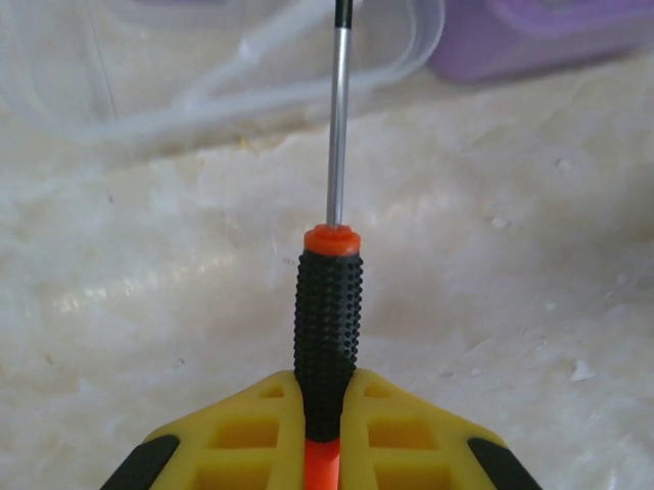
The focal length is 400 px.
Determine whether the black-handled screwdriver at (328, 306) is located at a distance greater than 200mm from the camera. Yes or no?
no
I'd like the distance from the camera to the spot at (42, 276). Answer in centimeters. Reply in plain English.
From the lens, the spot at (42, 276) is about 18.3cm away.
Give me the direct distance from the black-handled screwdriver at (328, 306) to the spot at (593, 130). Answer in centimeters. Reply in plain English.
The Euclidean distance from the black-handled screwdriver at (328, 306) to the spot at (593, 130) measures 22.1cm.
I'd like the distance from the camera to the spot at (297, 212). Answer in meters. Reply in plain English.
The distance between the lens and the spot at (297, 212) is 0.199m.
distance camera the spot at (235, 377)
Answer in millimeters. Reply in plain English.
From the viewpoint of this photo, the spot at (235, 377) is 196mm away.
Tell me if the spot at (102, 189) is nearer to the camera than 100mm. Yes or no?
no
